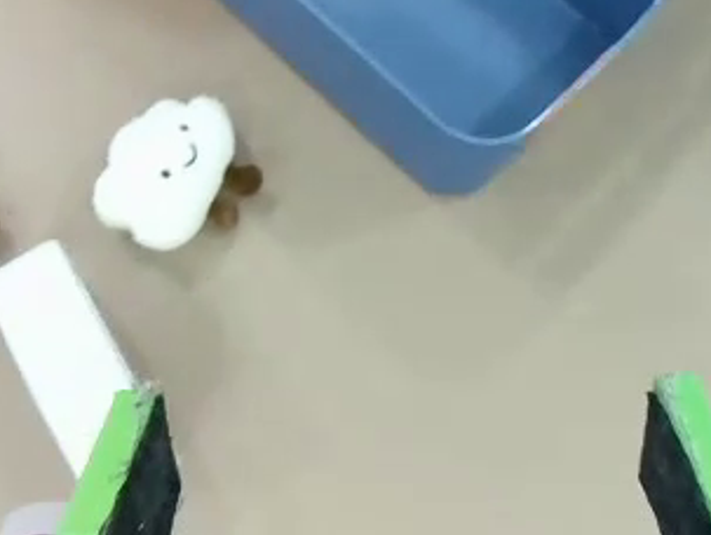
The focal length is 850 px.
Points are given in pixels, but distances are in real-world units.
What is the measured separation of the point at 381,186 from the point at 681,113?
0.759 ft

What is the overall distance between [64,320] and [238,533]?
154 millimetres

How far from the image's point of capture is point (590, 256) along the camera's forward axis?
0.54 m

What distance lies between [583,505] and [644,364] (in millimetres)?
99

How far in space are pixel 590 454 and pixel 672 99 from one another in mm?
266

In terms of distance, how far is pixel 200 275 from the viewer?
1.681 ft

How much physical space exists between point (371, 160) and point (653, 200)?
7.66 inches

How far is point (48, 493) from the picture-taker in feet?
1.52

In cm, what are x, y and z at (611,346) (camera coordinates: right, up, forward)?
(16.0, -5.2, 52.0)

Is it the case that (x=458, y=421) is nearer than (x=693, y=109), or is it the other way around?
(x=458, y=421)

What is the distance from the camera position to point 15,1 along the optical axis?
21.95 inches

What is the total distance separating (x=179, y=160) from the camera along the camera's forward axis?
488 millimetres

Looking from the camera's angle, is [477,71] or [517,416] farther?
[477,71]

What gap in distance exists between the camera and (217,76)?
55.3 centimetres

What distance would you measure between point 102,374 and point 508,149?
0.25m

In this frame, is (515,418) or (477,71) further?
(477,71)

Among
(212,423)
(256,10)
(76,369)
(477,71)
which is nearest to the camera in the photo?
(76,369)

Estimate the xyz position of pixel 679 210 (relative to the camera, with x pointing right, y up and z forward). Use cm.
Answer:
(22.2, 3.7, 55.5)

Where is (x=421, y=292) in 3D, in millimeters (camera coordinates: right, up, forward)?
(40, -15, 522)

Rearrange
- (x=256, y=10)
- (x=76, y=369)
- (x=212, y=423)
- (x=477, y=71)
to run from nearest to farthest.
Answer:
(x=76, y=369) < (x=212, y=423) < (x=256, y=10) < (x=477, y=71)

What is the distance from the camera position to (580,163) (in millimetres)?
558

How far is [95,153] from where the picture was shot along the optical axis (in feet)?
1.74

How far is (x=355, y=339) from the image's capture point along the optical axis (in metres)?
0.51
